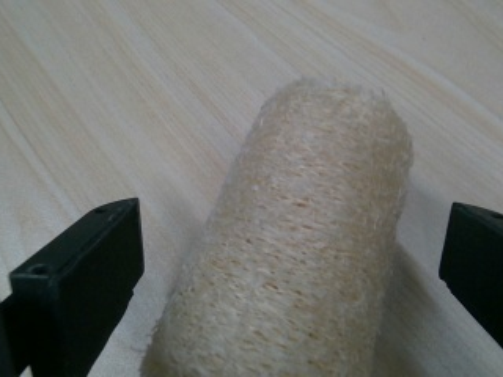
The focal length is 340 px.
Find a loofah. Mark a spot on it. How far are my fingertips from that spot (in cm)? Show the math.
Where the fingertips would meet: at (284, 208), depth ≈ 11.2 cm
Loofah: at (272, 313), depth ≈ 6.5 cm
Forward = object depth - fingertip depth = 6.5 - 11.2 = -4.7 cm
Right of the fingertips ≈ -0.6 cm
Down from the fingertips ≈ 1.7 cm
Distance = √(forward² + right² + down²) = √((-4.7)² + (-0.6)² + 1.7²) = 5.0 cm
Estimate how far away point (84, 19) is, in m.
0.16
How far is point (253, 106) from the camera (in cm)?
13.7
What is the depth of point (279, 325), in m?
0.06
